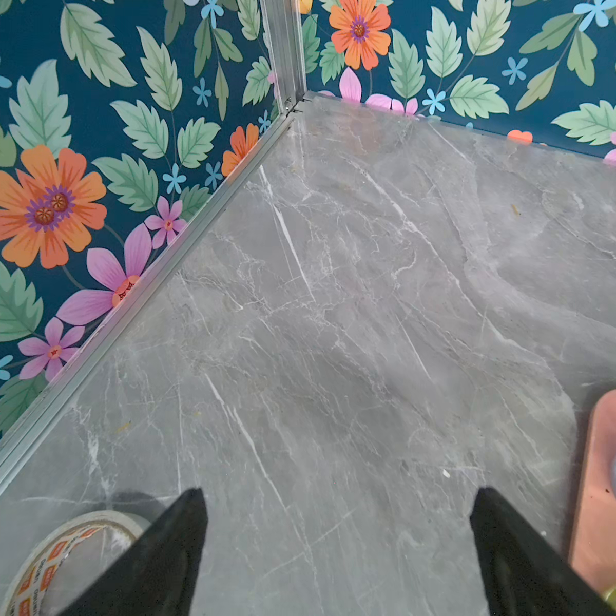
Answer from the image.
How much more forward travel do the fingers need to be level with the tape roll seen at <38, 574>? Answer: 6.5cm
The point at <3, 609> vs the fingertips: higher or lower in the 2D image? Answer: lower
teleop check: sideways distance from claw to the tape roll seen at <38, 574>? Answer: left by 18.9cm
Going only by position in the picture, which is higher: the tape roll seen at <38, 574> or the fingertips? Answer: the fingertips
